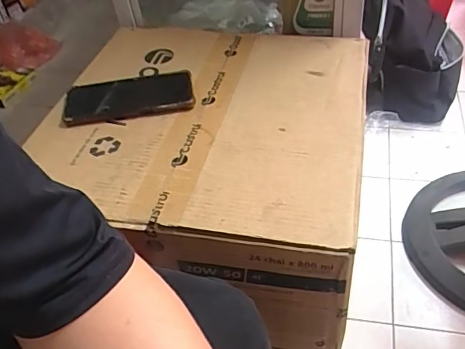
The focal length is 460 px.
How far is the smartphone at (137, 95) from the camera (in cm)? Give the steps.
Edges: (63, 108), (192, 89)
True span across the view ≈ 16.9 cm
Span in pixels = √((192 - 63)² + (108 - 89)²) = 130 px
Depth = focal length · true span / span in pixels = 460 · 16.9 / 130 = 59.8 cm
